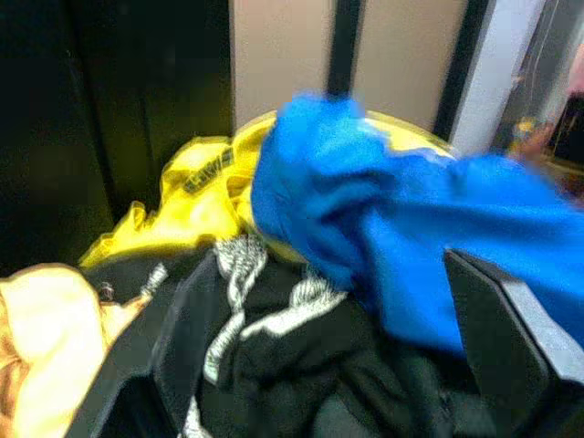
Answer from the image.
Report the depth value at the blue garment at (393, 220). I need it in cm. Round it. Roughly 19cm
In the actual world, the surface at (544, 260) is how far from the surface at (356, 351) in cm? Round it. Roughly 11cm
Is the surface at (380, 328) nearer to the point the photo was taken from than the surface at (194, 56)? Yep
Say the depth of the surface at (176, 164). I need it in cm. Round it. Roughly 33cm
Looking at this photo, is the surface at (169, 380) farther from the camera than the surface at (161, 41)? Nope
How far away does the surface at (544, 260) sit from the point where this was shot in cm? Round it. Roughly 18cm
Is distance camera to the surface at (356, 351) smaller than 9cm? Nope
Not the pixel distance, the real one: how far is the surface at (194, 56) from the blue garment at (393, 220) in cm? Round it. Roughly 24cm
